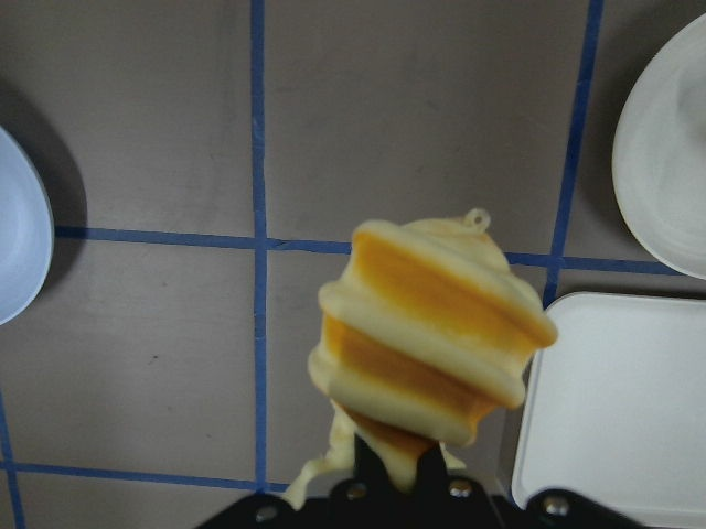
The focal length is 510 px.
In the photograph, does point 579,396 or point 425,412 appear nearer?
point 425,412

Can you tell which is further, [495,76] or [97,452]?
[97,452]

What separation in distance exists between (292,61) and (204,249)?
164 millimetres

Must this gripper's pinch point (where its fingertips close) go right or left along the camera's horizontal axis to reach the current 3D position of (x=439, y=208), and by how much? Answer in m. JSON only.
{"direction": "right", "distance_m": 0.054}

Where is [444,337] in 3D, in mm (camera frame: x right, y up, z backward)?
(23, -19, -133)

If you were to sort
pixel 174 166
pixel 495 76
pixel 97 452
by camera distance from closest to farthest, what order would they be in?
pixel 495 76 < pixel 174 166 < pixel 97 452

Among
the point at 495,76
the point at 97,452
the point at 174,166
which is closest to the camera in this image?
the point at 495,76

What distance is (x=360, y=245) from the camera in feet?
0.445

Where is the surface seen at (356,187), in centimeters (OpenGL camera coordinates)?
(0.1, 6.0, -40.1)

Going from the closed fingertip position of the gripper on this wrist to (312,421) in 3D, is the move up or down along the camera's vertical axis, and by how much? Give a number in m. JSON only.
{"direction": "down", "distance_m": 0.085}

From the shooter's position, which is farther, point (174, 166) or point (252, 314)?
point (252, 314)

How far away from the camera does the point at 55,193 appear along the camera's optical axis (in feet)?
1.351

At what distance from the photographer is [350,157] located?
0.394 m

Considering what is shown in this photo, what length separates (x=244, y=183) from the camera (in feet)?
1.324

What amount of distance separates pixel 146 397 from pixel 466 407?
40.2 cm

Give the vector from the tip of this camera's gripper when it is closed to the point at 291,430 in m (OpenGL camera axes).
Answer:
(-0.070, -0.094, -0.309)

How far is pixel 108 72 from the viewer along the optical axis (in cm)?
38.3

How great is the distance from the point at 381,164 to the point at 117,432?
34.6cm

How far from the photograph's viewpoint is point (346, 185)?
40.0 cm

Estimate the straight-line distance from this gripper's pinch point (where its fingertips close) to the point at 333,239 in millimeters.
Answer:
267

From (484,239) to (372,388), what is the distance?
52 millimetres

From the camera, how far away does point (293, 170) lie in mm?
399

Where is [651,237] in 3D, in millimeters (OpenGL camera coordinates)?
(222, 20, -384)

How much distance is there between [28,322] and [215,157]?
22.9 cm

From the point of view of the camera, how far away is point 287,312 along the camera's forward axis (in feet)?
1.425

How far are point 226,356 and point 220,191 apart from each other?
14.5 centimetres

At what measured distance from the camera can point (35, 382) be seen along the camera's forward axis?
0.466 m
